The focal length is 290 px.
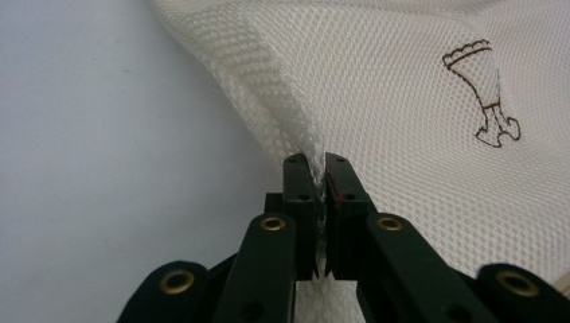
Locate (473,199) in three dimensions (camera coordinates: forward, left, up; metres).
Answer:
(0.165, -0.109, -0.022)

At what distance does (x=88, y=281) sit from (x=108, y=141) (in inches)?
2.58

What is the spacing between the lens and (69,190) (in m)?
0.13

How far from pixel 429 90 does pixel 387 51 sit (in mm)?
39

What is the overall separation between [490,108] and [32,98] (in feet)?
0.92

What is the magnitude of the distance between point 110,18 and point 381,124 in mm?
183

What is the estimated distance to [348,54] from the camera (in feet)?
0.62

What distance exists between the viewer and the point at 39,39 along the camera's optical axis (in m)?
0.17

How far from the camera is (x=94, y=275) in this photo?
0.12m

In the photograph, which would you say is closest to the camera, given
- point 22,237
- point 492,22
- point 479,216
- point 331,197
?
point 331,197

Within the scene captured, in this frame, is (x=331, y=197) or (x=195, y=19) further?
(x=195, y=19)

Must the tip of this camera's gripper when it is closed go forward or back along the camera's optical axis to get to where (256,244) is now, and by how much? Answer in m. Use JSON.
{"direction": "back", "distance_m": 0.047}

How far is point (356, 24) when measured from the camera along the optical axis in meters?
0.19

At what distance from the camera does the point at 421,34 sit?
0.685 ft

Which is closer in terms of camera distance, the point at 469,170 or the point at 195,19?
the point at 195,19

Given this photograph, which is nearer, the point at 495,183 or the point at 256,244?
the point at 256,244

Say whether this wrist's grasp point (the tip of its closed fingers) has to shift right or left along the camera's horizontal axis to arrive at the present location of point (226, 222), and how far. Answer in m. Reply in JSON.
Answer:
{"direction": "left", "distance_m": 0.038}

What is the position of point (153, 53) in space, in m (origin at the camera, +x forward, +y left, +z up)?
(0.177, 0.079, 0.066)

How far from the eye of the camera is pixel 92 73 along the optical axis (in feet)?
0.53

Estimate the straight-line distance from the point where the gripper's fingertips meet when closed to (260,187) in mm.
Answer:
45

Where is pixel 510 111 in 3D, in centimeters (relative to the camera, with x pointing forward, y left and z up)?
(21.1, -16.6, 3.6)

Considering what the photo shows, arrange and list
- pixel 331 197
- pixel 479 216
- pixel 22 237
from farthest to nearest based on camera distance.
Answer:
pixel 479 216
pixel 22 237
pixel 331 197

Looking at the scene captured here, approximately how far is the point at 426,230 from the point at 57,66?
215mm

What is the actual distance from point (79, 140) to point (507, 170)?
9.81 inches

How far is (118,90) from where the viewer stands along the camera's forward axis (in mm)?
160

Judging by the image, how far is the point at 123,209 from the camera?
132 millimetres

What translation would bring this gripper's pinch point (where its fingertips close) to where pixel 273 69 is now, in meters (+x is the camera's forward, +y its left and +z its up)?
(0.007, 0.015, 0.044)
